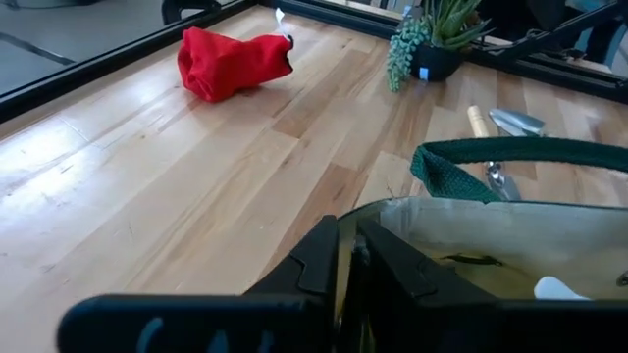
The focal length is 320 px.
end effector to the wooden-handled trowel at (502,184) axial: 0.23 m.
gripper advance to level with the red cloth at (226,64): 0.32 m.
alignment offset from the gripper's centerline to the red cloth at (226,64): 0.12 m to the left, then 0.06 m up.
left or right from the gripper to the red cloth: Left.
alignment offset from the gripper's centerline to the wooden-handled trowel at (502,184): 0.20 m to the right, then 0.07 m down.
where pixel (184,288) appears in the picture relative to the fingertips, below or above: Below.
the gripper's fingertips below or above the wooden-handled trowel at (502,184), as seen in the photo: Below.
